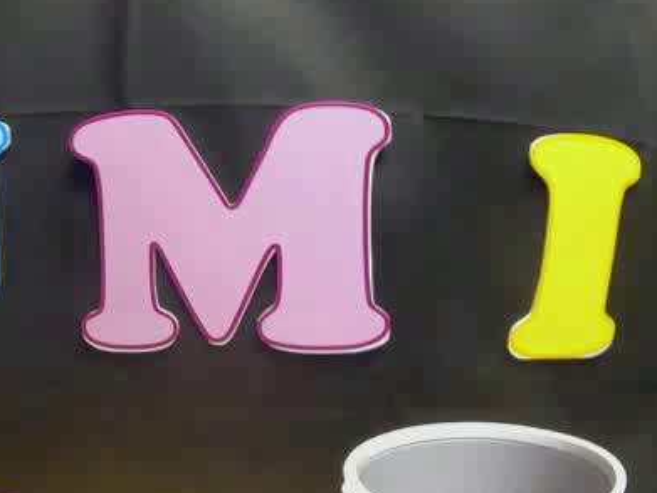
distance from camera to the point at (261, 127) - 0.568 meters.
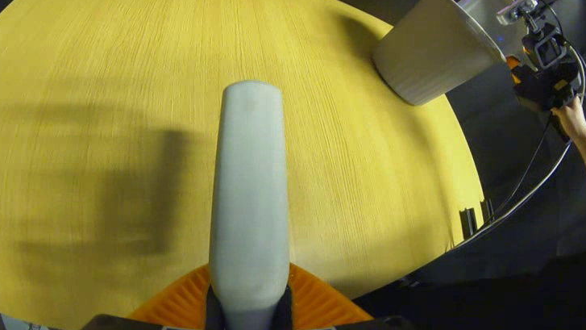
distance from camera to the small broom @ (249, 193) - 0.119 meters.
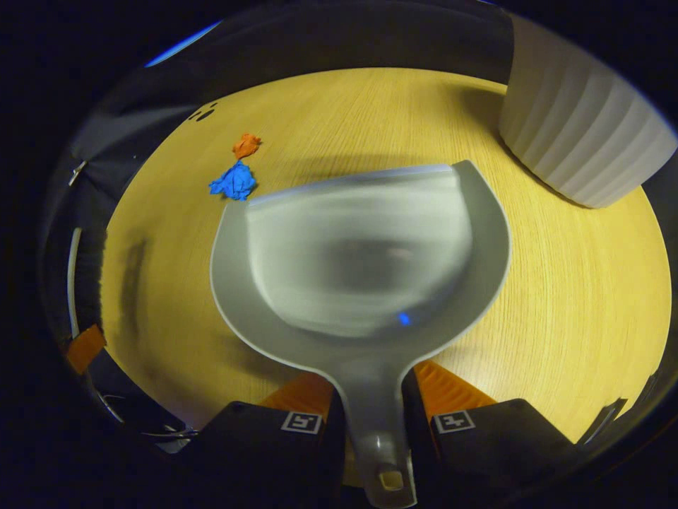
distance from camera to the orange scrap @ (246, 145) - 0.238 meters.
